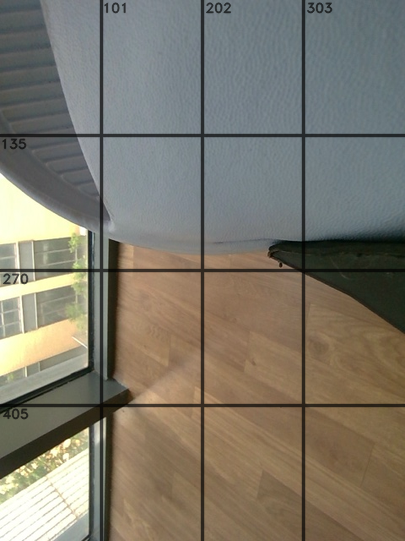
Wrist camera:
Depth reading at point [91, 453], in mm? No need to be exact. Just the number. 1431
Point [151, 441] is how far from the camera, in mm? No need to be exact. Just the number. 1210
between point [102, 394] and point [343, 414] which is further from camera point [102, 394]
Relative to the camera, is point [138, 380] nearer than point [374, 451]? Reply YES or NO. NO
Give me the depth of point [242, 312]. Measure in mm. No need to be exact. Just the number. 828
